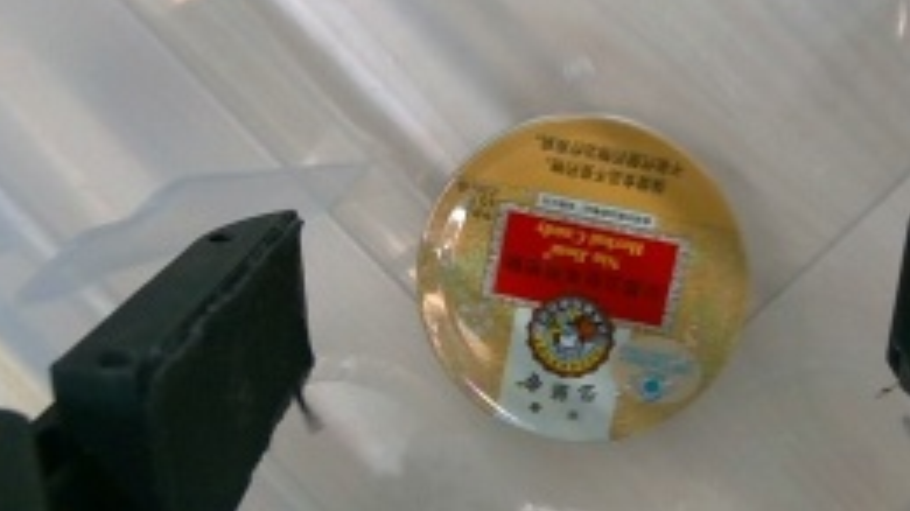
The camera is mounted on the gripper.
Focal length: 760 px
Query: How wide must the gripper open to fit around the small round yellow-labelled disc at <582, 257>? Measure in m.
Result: Around 0.065 m.
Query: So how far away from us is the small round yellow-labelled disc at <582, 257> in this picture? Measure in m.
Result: Around 0.153 m.
